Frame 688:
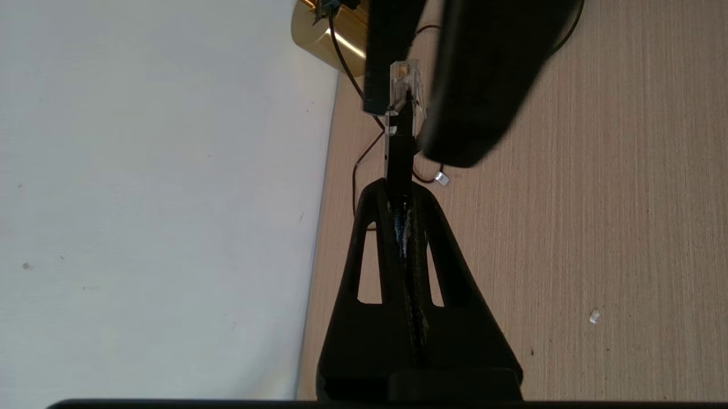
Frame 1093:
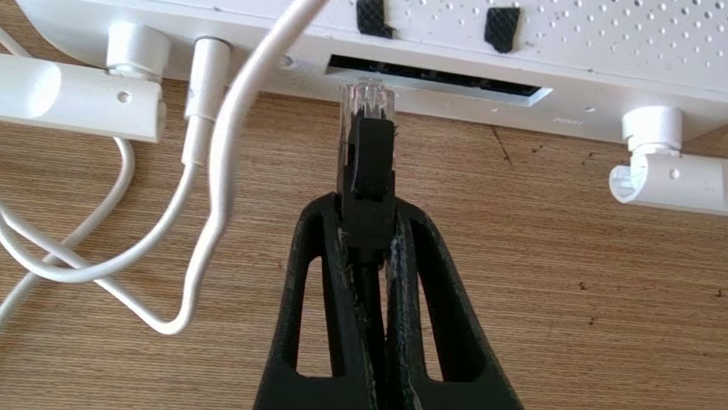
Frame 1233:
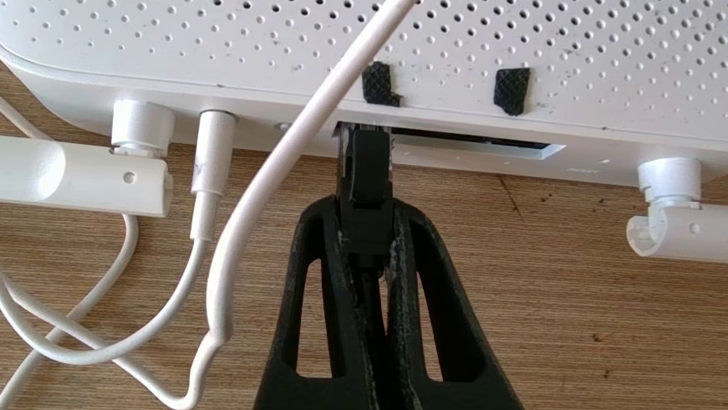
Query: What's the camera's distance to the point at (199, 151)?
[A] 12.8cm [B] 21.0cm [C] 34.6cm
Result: A
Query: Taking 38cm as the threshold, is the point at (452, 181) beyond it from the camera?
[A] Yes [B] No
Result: B
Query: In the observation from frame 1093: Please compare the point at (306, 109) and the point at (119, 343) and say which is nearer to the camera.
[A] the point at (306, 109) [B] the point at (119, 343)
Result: B
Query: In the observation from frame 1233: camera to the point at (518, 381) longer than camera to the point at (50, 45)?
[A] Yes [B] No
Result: A
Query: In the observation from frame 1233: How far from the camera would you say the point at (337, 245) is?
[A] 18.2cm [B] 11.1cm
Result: B
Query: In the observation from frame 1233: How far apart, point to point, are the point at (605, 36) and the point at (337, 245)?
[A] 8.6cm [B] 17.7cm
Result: A
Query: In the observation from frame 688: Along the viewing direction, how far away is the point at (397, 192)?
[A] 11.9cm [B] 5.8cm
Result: A
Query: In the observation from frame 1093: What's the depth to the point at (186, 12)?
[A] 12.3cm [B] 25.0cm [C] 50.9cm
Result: A
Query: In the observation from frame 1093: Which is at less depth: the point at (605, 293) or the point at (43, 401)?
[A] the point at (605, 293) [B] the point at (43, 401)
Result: B
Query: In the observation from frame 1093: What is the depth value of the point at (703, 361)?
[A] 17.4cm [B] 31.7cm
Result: A
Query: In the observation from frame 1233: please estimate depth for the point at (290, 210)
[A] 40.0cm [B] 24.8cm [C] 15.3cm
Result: C
